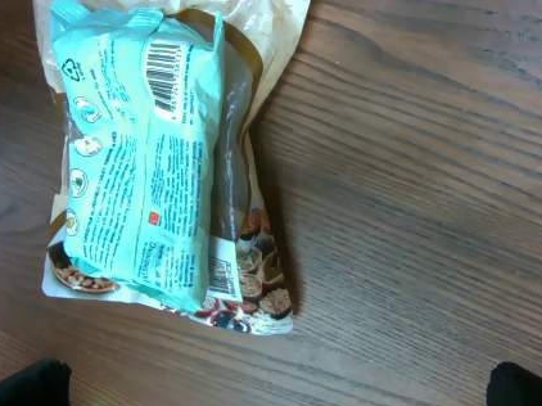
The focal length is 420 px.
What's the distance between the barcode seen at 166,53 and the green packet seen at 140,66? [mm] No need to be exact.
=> 13 mm.
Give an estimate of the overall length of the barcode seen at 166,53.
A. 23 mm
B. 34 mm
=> A
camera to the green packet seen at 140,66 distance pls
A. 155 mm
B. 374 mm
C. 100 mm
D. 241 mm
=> A
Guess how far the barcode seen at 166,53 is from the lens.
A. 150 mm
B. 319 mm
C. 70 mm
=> A
